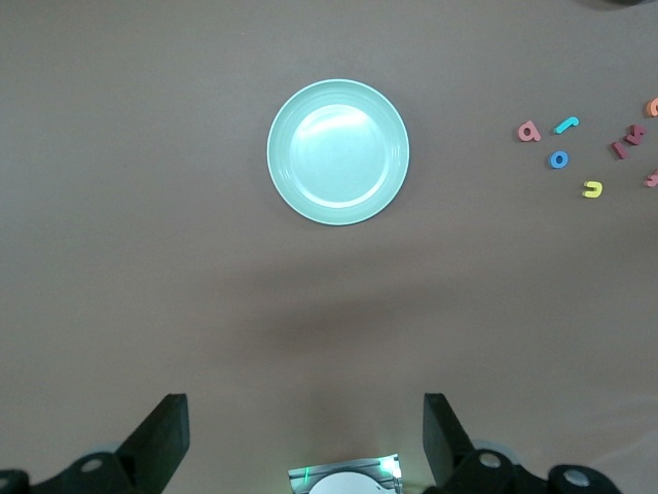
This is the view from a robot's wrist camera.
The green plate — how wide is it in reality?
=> I'd say 19.6 centimeters.
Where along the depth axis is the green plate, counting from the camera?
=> 57.0 centimeters, roughly.
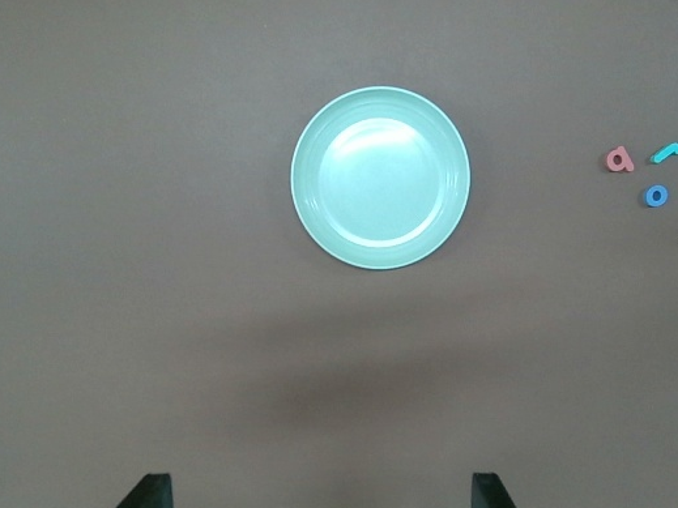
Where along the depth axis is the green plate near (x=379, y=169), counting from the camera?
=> 57.7 centimeters, roughly.
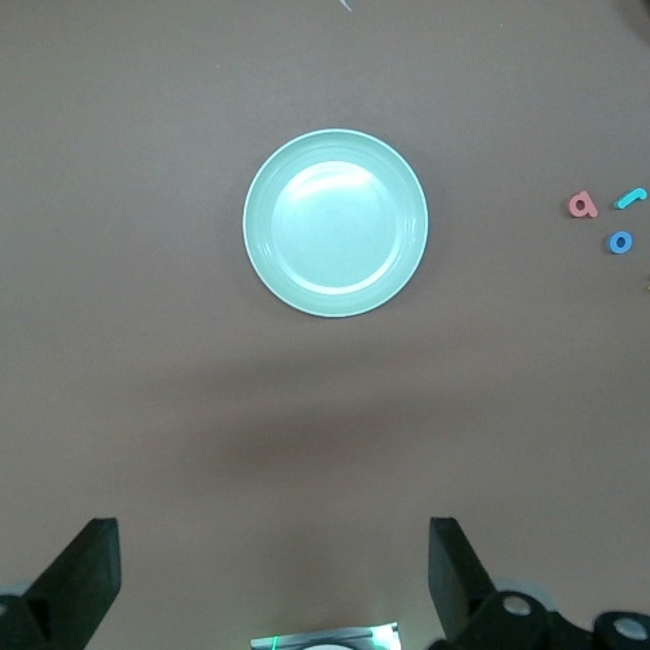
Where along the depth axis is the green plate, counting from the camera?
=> 57.9 centimeters, roughly.
